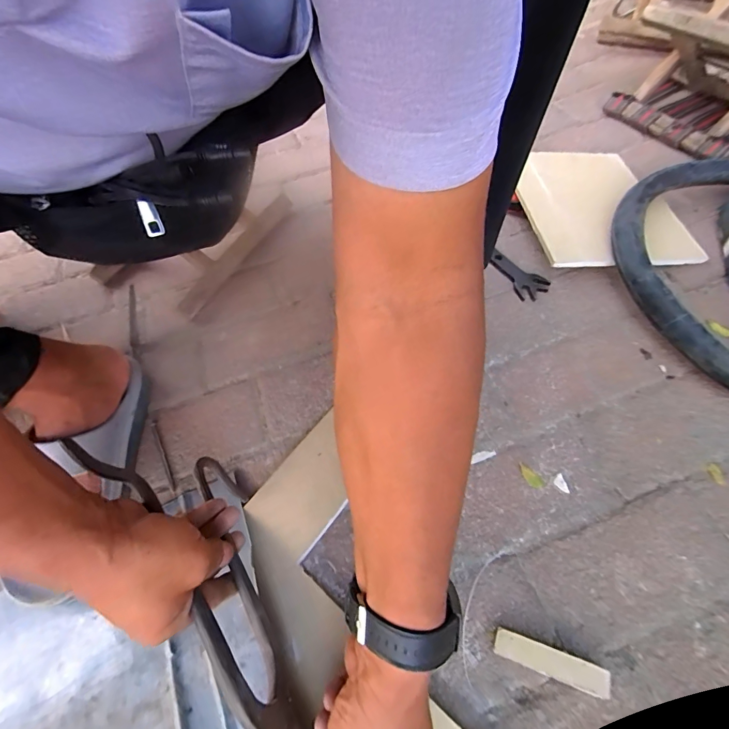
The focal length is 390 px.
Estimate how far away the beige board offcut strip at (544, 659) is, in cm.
32.9
